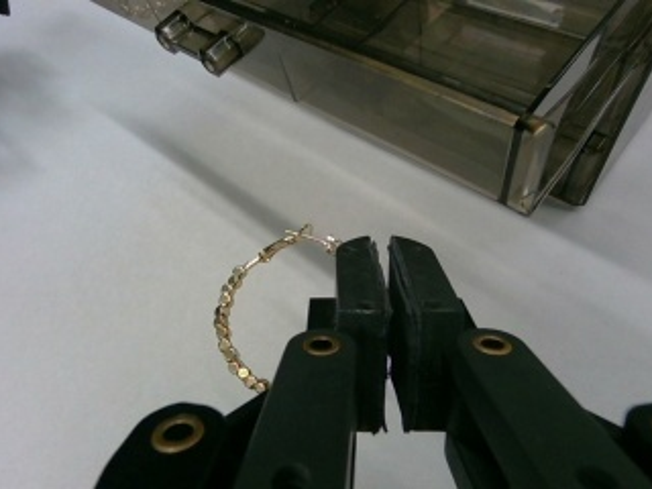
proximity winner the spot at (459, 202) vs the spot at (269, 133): The spot at (459, 202).
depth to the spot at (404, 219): 0.192 meters.
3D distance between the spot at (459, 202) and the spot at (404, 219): 0.025 meters.
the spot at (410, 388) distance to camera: 0.075 meters.
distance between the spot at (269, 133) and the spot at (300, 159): 0.028 meters.
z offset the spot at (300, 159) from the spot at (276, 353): 0.052 meters.
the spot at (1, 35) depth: 0.362 meters.
